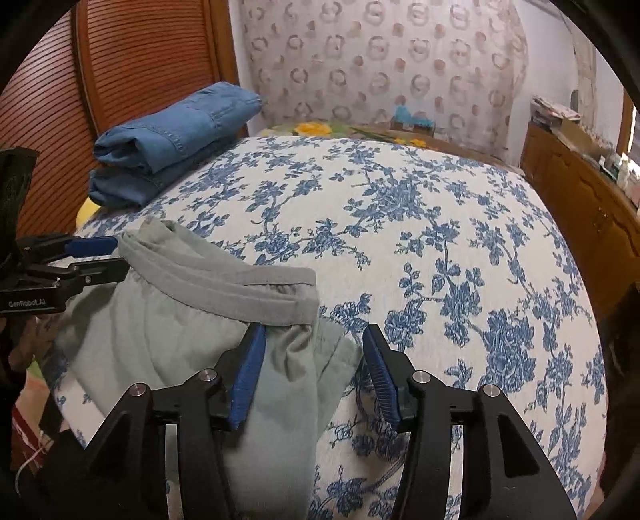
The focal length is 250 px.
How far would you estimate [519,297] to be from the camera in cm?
13.7

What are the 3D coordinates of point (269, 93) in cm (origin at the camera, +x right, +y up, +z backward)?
(-38.2, 151.1, -176.4)

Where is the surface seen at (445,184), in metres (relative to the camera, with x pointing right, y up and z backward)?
(0.154, 0.093, -0.245)

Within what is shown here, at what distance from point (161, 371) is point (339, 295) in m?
0.12

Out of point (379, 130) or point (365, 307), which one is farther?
point (379, 130)

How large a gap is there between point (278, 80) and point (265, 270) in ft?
7.21

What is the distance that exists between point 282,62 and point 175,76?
1240 mm

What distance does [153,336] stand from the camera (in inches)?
4.84

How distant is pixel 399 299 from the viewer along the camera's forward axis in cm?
15.0

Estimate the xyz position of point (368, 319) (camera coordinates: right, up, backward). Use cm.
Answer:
(3.3, -3.3, -14.2)

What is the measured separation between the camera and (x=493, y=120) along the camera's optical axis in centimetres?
125.0

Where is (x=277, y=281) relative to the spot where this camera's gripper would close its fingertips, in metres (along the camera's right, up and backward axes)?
(-0.021, 0.027, -0.011)

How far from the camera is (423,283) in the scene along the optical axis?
157 mm

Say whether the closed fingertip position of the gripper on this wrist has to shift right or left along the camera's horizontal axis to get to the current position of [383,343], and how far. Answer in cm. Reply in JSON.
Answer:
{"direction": "right", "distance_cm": 2.9}

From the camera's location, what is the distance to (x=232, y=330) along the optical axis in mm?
119

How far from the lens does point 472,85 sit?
1154 millimetres

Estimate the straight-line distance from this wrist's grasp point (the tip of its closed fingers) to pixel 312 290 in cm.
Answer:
2.3

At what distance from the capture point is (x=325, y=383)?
11.3 centimetres

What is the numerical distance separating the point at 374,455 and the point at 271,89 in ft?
7.69

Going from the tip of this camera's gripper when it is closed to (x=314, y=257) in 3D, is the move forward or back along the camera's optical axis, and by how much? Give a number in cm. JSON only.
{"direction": "forward", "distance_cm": 5.1}

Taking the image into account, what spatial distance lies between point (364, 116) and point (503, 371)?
2068mm

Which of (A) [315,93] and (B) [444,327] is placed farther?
(A) [315,93]

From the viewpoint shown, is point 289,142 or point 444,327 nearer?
point 444,327

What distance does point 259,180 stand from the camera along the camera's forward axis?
0.27 meters

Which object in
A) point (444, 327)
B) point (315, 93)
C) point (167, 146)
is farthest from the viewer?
point (315, 93)

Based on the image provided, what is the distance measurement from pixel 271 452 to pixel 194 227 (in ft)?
0.68

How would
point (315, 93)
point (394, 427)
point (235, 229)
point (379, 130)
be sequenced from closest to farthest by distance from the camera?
point (394, 427) → point (235, 229) → point (379, 130) → point (315, 93)
